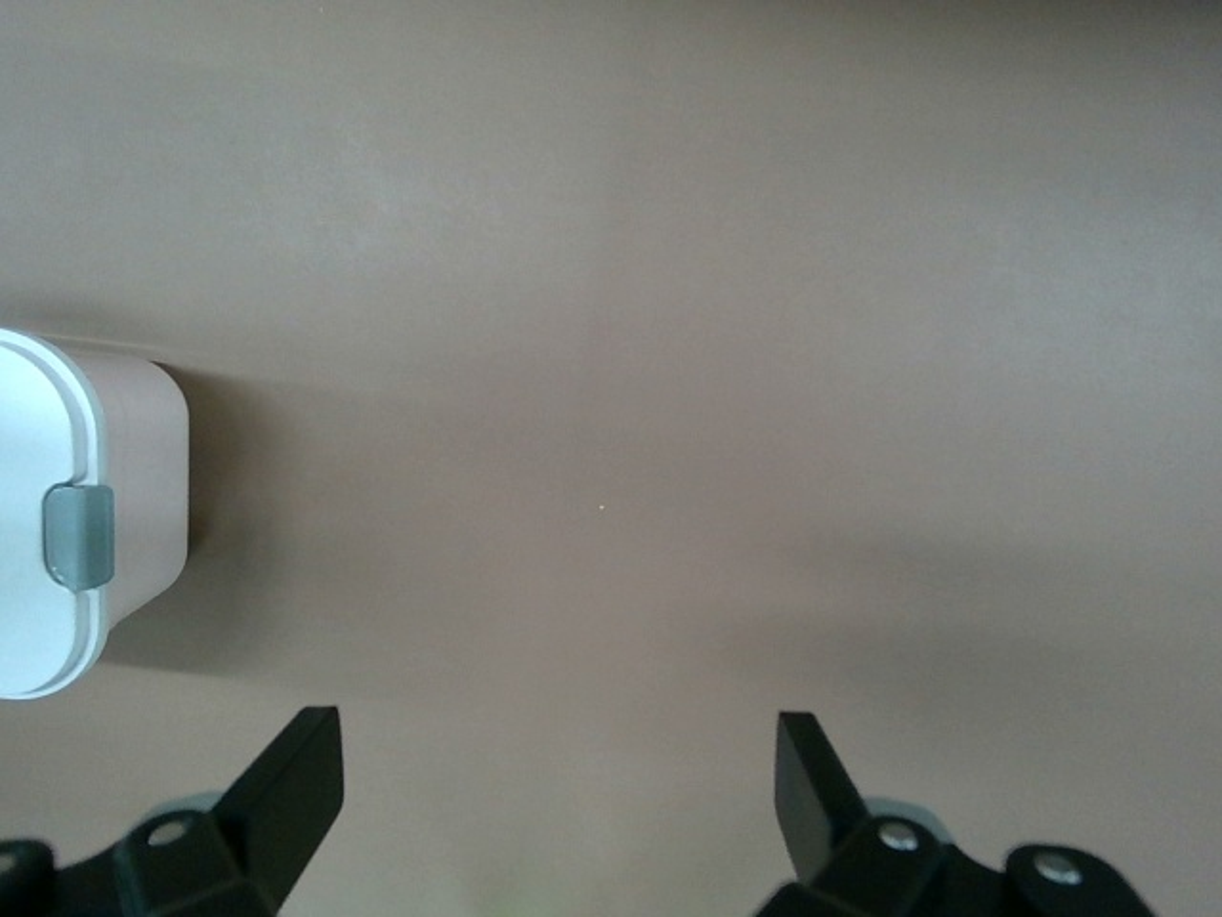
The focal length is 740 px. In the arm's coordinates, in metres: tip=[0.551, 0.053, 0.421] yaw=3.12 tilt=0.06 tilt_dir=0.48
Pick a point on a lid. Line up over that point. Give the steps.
Lid: pixel (58, 501)
Spot straight below the gripper: (624, 460)
Offset right in the picture: about -0.326 m
Offset up in the picture: about 0.001 m
Picture right, in the arm's axes = (cos(yaw), sin(yaw)) = (cos(3.12), sin(3.12)) = (-1.000, 0.022)
Picture up, in the arm's axes = (-sin(yaw), cos(yaw)) = (-0.022, -1.000)
Move = offset right * picture right + offset up * picture up = -0.326 * (-1.000, 0.022) + 0.001 * (-0.022, -1.000) = (0.326, -0.008) m
Target = tip + move = (0.551, 0.053) + (0.326, -0.008) = (0.877, 0.045) m
Distance to move = sqrt(0.326^2 + (-0.008)^2) = 0.326 m
Lined up before moving (within 0.02 m)? 0.326 >= 0.02, so no
